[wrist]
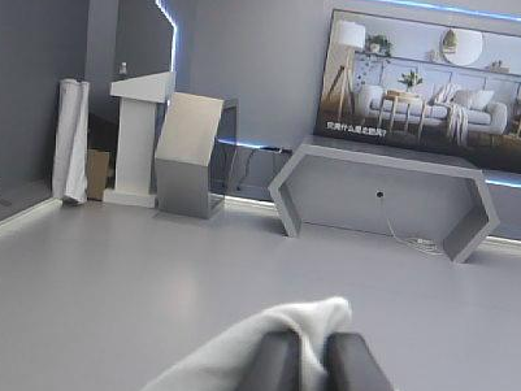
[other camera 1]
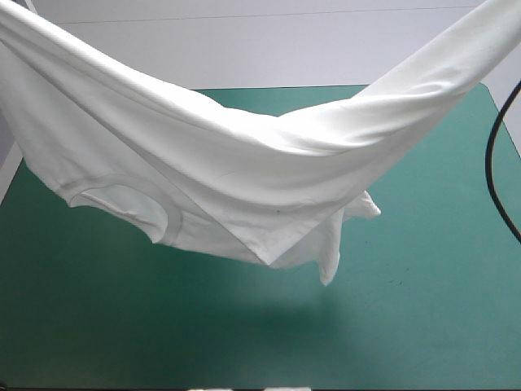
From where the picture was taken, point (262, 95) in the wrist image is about 4.73 meters away.
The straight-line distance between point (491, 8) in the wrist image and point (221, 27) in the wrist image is 1.90 meters.
